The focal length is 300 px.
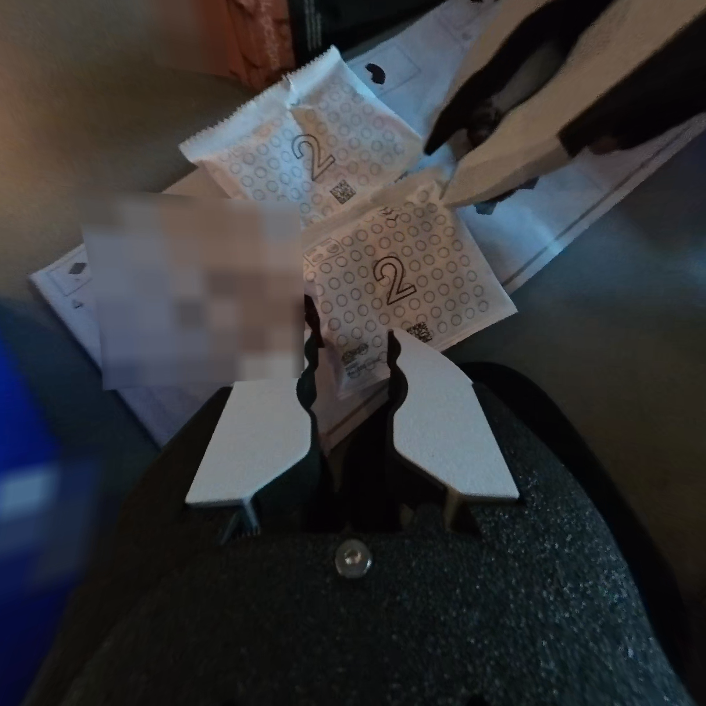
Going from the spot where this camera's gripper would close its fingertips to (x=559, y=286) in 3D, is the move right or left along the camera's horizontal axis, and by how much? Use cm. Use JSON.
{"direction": "right", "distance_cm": 12.4}

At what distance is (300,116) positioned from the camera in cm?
16.7

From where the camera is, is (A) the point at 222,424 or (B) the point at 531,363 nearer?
(A) the point at 222,424

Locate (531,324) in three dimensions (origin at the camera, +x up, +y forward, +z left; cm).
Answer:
(1.7, 17.5, -10.5)

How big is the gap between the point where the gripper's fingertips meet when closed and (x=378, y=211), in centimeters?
7.2

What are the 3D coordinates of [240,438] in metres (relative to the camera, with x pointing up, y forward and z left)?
(-0.022, 0.076, 0.029)

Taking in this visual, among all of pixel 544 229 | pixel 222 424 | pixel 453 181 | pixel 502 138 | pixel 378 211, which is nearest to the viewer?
pixel 222 424

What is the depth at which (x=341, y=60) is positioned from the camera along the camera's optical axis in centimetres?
17.7

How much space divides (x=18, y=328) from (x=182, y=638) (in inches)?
7.94

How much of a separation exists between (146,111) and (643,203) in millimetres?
315

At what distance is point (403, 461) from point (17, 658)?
13.1cm

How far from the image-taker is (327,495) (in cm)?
15.5

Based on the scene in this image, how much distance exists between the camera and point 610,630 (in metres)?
0.045

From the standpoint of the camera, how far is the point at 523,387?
154 millimetres

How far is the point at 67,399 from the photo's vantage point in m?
0.156

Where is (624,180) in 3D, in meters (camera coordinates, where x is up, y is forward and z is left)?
(0.111, 0.190, -0.174)

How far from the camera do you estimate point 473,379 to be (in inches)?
6.09

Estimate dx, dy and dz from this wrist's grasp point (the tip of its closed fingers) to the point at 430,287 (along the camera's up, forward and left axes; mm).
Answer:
(26, 13, -41)

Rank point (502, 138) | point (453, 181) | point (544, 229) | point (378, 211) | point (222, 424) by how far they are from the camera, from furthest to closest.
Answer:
point (544, 229) > point (378, 211) > point (453, 181) > point (502, 138) > point (222, 424)

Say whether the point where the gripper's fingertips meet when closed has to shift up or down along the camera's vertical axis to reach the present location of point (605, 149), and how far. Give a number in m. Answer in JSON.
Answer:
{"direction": "up", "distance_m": 0.079}

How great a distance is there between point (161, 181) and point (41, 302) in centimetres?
9.4

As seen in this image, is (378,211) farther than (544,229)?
No

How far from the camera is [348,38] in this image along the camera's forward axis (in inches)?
7.27

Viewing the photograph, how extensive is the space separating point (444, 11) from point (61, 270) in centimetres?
29.1

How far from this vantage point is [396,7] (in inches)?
7.26

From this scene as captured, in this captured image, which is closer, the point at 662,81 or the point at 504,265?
the point at 662,81
